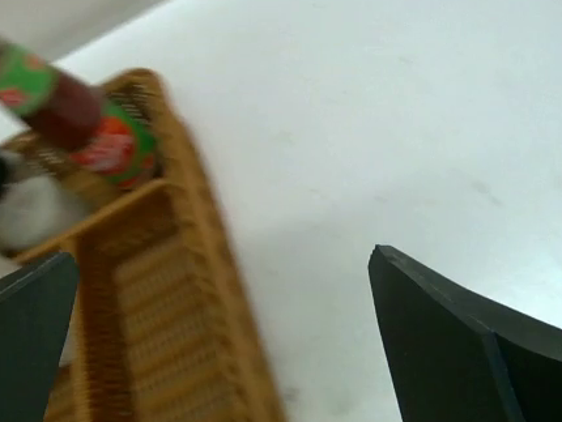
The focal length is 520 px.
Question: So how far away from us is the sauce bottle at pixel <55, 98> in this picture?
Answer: Around 0.311 m.

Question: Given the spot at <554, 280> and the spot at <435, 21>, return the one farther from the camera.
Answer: That would be the spot at <435, 21>.

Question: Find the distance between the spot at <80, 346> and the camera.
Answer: Looks like 0.309 m.

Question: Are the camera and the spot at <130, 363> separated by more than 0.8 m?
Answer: no

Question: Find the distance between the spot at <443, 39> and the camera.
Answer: Roughly 0.387 m from the viewpoint.

